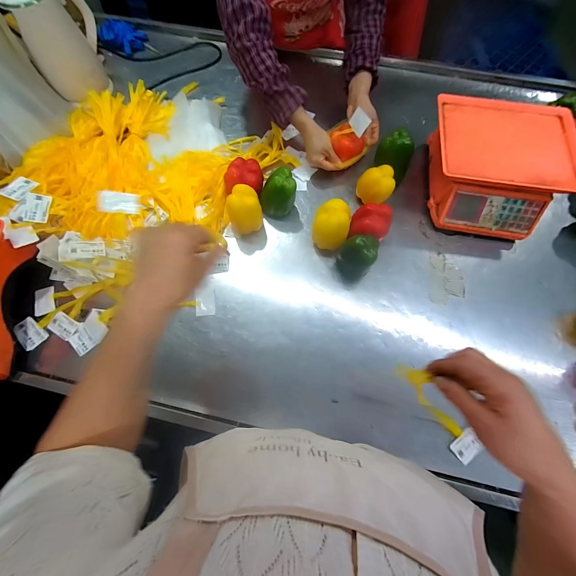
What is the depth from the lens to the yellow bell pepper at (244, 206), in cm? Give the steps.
Edges: (244, 184), (244, 236)
Real size across the line of sight ≈ 11.6 cm
Size in pixels = 236 - 184 = 52 px
Focal length ≈ 270 px
Depth = focal length * real size / size in pixels = 270 * 11.6 / 52 = 60.2 cm
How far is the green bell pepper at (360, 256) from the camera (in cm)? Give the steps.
Edges: (356, 234), (356, 281)
Real size across the line of sight ≈ 9.8 cm
Size in pixels = 281 - 234 = 47 px
Depth = focal length * real size / size in pixels = 270 * 9.8 / 47 = 56.3 cm
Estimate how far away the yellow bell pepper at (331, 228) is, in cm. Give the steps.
Edges: (331, 198), (331, 251)
Real size across the line of sight ≈ 11.4 cm
Size in pixels = 251 - 198 = 53 px
Depth = focal length * real size / size in pixels = 270 * 11.4 / 53 = 58.1 cm
